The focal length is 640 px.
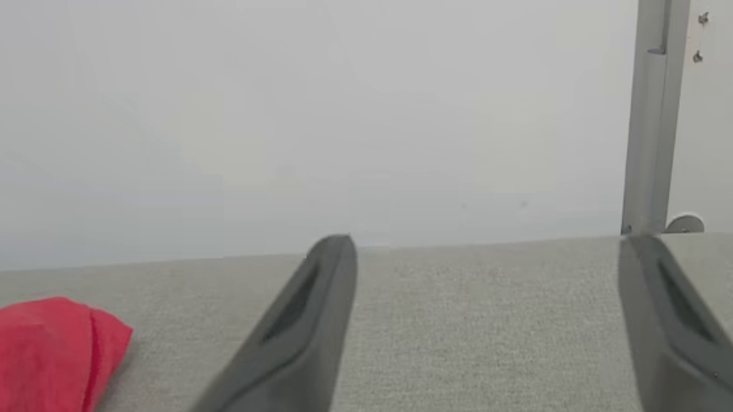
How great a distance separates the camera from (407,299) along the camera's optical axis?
405 mm

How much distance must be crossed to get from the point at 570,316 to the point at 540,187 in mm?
275

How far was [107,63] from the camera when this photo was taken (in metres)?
0.58

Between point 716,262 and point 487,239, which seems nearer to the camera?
point 716,262

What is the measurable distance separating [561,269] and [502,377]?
12.0cm

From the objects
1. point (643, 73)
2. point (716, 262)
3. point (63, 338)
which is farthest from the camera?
point (643, 73)

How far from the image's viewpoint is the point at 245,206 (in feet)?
2.12

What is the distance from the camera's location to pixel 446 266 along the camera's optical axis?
1.438 ft

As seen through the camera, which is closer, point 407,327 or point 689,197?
point 407,327

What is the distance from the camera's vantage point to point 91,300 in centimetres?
45.1

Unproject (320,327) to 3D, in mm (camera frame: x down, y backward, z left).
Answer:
(16, -90, 6)

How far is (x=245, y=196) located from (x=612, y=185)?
0.36m

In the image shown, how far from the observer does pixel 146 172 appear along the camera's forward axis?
2.075 feet

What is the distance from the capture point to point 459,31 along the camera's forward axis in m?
0.56

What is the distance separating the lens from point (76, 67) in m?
0.59

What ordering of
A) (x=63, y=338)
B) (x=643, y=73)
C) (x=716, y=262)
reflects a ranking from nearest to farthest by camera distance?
(x=63, y=338)
(x=716, y=262)
(x=643, y=73)

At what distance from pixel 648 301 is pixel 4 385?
0.899 ft

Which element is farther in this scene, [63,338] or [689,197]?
[689,197]

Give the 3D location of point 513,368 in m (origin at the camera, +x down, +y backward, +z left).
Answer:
(0.084, -0.335, -0.076)

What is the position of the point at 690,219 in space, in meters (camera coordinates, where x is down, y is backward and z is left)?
(0.017, -0.640, -0.341)

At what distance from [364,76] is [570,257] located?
25.5cm

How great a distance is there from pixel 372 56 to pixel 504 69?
121mm

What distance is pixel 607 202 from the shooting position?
63.4 centimetres
